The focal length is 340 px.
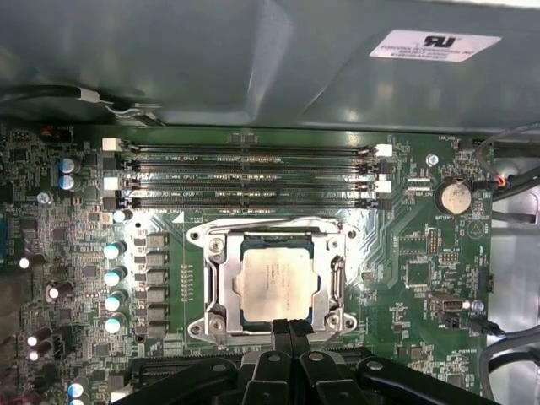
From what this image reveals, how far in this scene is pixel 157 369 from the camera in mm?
188

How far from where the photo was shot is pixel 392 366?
10.8 centimetres

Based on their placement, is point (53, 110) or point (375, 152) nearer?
point (53, 110)

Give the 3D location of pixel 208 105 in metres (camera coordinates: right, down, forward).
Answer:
(-0.029, -0.050, 0.165)

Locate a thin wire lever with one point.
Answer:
(255, 224)

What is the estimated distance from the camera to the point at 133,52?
108mm

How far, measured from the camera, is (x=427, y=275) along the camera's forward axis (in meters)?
0.21

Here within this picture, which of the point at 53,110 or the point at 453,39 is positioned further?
the point at 53,110

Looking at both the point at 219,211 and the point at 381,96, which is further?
the point at 219,211

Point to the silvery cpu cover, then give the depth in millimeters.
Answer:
(228, 280), 191 millimeters

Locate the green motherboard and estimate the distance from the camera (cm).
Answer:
(405, 254), 21.1 cm

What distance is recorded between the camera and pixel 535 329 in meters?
0.18

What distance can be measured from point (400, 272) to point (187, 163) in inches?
5.78

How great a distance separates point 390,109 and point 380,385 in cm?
11.9

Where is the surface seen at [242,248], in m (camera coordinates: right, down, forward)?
(-0.014, 0.024, 0.192)

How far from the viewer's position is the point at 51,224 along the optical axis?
0.18 metres

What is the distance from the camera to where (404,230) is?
21.0cm

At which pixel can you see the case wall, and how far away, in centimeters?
[254, 59], 10.8 centimeters

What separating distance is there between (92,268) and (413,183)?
0.20 m

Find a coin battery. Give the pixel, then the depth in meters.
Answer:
(455, 197), 0.206 meters

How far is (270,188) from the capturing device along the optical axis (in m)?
0.20

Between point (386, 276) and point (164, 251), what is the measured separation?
0.446 ft
